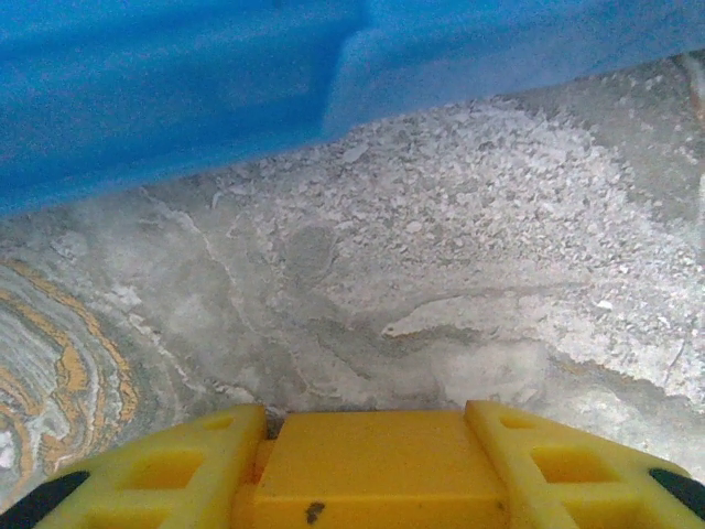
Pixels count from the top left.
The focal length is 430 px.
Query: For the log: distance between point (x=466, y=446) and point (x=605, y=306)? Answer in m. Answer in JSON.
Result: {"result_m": 0.049}
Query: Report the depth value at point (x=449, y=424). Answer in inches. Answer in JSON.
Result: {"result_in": 3.5}
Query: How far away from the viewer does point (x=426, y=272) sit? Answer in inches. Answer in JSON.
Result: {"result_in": 3.8}
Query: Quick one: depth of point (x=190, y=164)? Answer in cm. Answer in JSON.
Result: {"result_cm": 6.6}
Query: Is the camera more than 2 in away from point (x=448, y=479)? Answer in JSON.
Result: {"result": true}
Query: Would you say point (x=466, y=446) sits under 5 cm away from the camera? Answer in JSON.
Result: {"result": false}
